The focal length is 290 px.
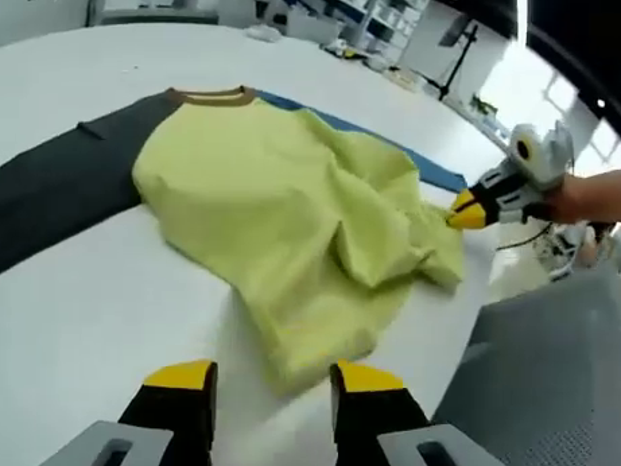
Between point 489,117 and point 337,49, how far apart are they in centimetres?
306.0

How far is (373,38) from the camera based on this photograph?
11.394 feet

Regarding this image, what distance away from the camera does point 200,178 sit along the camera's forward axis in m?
0.225

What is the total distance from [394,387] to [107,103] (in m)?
0.390

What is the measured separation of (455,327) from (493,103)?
5.695 m

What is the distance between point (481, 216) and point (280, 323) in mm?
269

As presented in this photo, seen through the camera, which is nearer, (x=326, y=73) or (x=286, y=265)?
(x=286, y=265)

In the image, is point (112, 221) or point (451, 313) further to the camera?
point (451, 313)

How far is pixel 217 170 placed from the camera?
0.242 metres

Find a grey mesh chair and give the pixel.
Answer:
(557, 387)

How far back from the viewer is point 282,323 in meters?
0.166

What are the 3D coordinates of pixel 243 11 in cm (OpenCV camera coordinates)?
(-48.3, -179.6, 175.1)

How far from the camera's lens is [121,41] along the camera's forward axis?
18.38 inches

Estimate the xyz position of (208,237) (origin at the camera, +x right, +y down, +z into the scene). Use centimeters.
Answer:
(-6.9, 0.3, 18.5)

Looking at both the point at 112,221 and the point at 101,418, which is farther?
the point at 112,221

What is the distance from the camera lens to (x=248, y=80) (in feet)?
1.509

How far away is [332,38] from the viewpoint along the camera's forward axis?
5.050 ft

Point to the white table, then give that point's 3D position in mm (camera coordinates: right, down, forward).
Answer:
[45, 344], at (-139, 60, 93)

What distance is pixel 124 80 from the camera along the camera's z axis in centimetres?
31.5
